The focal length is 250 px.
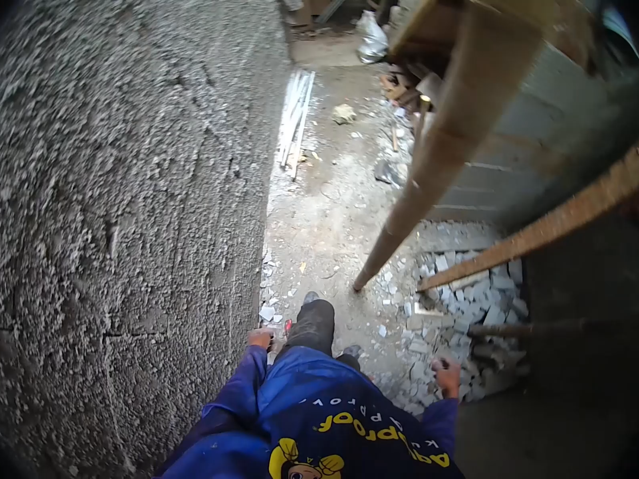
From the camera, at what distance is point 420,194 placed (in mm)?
286

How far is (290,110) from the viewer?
1.78 meters

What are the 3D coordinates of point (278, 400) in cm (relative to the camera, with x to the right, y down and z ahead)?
(-6.7, 26.8, 34.2)

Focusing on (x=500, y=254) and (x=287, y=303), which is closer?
(x=500, y=254)

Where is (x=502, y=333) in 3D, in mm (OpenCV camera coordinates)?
(1028, 527, 1021)

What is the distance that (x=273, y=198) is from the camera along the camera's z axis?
5.080 ft

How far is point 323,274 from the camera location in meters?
1.44

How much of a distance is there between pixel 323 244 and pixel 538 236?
119.5 centimetres

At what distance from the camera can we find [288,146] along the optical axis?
64.90 inches

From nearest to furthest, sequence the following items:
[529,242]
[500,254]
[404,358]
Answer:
[529,242], [500,254], [404,358]

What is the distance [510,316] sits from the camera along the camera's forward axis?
1.41 meters

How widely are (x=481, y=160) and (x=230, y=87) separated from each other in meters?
1.04

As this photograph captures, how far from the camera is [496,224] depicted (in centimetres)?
147.2

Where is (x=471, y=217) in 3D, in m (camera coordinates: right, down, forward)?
(0.995, -0.144, 1.386)

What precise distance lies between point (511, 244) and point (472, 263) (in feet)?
0.75

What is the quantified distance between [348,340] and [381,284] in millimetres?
391

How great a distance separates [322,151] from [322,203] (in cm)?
42.6

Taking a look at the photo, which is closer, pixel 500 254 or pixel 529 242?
pixel 529 242

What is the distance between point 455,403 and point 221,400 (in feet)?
1.73

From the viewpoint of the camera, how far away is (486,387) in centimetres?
124.0

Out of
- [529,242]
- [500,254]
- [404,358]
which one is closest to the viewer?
[529,242]

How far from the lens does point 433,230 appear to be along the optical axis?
147.2cm
